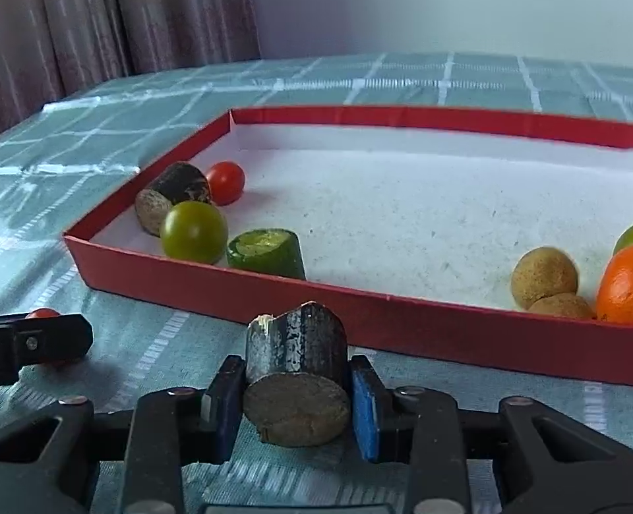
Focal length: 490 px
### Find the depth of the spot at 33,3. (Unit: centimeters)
78.2

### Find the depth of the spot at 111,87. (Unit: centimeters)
68.8

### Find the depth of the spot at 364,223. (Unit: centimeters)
26.7

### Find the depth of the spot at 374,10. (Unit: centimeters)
111.5

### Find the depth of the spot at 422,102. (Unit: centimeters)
43.0

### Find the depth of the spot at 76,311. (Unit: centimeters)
23.4

